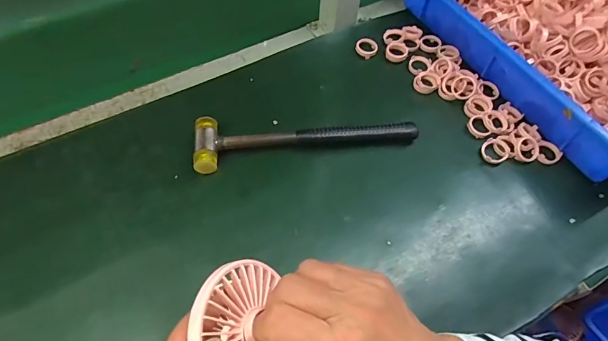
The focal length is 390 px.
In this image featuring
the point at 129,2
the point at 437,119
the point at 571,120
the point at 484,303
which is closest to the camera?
the point at 484,303

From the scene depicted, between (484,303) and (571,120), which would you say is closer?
(484,303)

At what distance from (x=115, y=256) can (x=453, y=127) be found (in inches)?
15.06

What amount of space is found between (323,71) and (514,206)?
26.6 centimetres

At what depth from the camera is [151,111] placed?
0.46m

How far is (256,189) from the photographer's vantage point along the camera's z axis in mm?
405

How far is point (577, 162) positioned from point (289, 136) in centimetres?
31.1

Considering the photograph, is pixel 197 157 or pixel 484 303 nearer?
pixel 484 303

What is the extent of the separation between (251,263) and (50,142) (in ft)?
1.02

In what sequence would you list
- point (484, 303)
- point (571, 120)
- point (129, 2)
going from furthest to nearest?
1. point (129, 2)
2. point (571, 120)
3. point (484, 303)

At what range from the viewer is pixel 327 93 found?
474 millimetres

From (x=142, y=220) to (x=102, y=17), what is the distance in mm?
390

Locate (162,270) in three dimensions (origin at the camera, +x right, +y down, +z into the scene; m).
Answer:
(-0.131, 0.092, 0.362)

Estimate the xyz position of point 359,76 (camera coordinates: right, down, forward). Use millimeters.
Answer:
(69, -117, 489)

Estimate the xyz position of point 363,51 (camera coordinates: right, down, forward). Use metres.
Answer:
(0.076, -0.152, 0.501)

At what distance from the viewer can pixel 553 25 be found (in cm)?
44.7

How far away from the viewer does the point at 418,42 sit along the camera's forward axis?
513mm

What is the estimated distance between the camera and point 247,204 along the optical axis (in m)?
0.40

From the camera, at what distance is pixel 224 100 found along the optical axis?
0.47 m

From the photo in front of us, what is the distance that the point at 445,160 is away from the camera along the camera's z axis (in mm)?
429

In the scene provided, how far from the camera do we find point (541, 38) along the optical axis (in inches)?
17.53

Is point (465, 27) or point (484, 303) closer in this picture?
point (484, 303)

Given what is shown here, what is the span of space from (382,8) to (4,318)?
1.856ft
